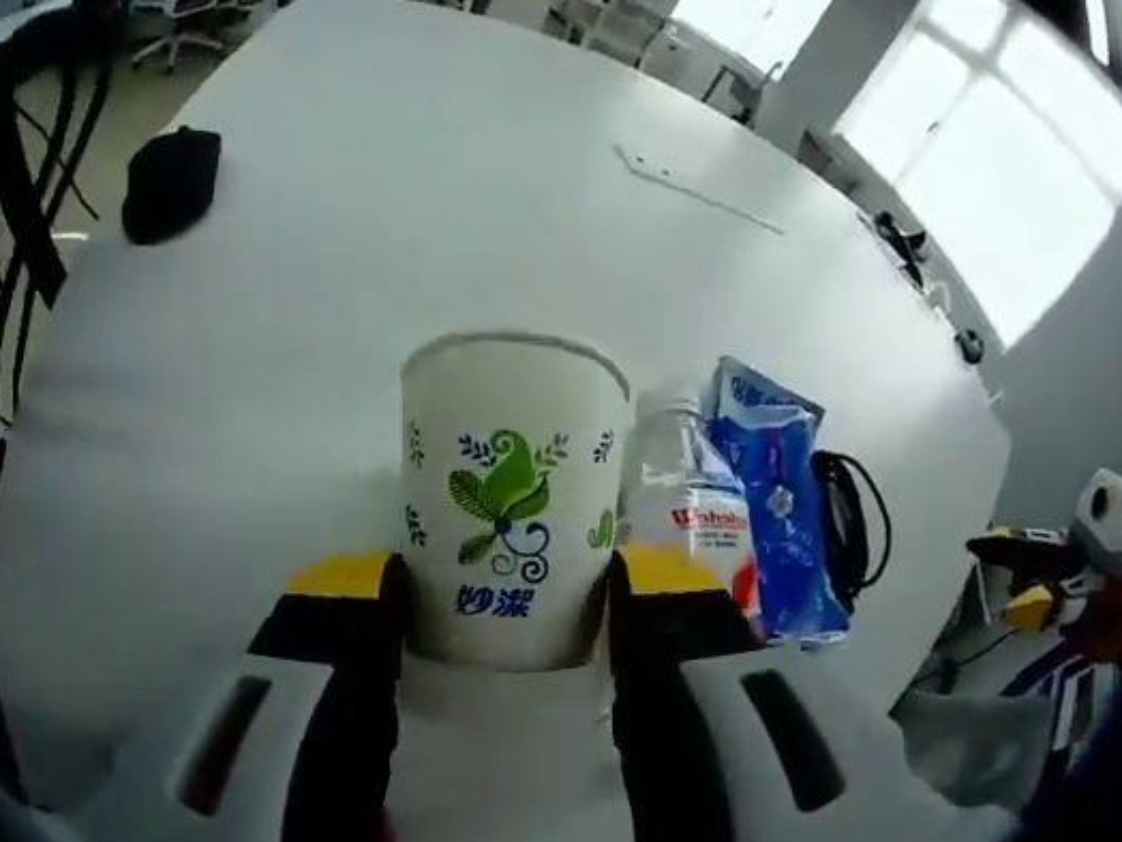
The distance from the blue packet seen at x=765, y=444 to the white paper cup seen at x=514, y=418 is 19.2 cm.
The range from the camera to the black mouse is 19.3 cm.
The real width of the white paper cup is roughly 5.1 cm.
